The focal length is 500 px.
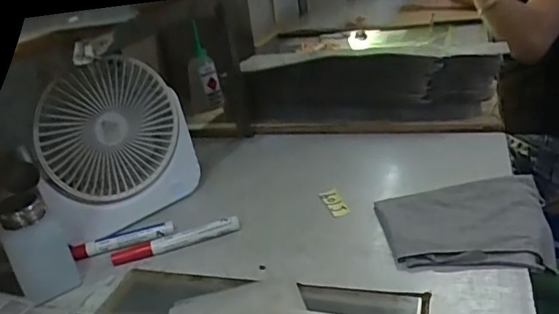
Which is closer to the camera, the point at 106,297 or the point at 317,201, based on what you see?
the point at 106,297

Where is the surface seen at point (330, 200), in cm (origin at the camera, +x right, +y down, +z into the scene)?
(6.1, 5.3, 60.2)

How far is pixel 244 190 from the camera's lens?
2.228 ft

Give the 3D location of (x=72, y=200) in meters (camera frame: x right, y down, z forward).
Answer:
(-0.235, 0.049, 0.566)

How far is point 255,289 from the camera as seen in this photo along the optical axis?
466mm

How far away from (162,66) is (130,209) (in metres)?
0.492

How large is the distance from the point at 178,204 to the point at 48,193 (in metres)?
0.187

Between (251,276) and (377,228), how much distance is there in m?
0.143

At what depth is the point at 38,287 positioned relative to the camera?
498mm

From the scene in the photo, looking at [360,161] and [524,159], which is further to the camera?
[524,159]

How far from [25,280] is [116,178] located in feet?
0.485

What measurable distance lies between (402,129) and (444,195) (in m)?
0.253

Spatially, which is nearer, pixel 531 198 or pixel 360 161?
pixel 531 198

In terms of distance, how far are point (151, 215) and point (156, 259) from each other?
4.93 inches

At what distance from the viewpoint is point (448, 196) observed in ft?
1.798

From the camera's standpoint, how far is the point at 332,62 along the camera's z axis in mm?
827

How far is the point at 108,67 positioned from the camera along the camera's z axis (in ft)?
1.822

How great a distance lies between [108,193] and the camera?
59.0cm

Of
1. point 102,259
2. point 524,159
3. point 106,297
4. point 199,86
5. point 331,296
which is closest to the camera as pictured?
point 331,296

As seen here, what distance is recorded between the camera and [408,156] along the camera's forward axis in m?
0.747

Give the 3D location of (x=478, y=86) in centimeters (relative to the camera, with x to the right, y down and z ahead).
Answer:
(30.6, -10.9, 76.7)

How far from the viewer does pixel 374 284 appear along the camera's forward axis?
0.455 meters

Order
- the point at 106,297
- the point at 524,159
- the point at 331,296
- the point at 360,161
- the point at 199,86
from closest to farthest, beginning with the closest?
the point at 331,296
the point at 106,297
the point at 360,161
the point at 199,86
the point at 524,159
